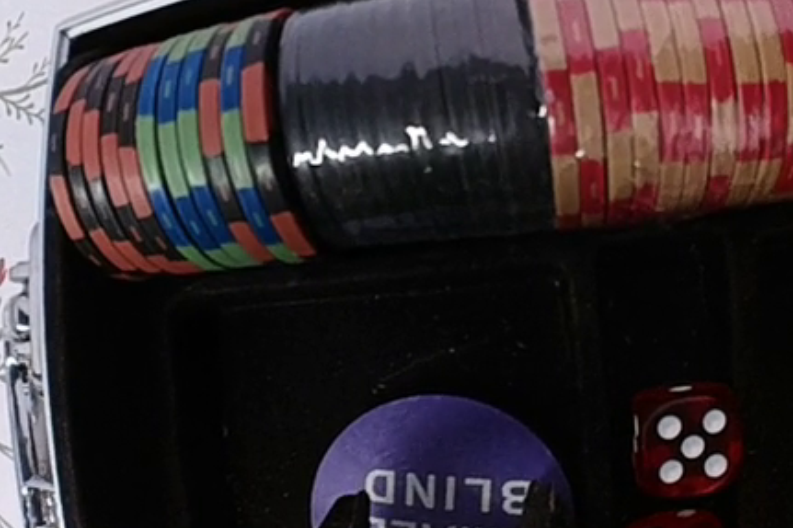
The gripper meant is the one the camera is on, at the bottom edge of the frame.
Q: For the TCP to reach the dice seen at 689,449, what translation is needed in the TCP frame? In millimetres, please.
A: 35 mm to the right, 19 mm up and 4 mm back.
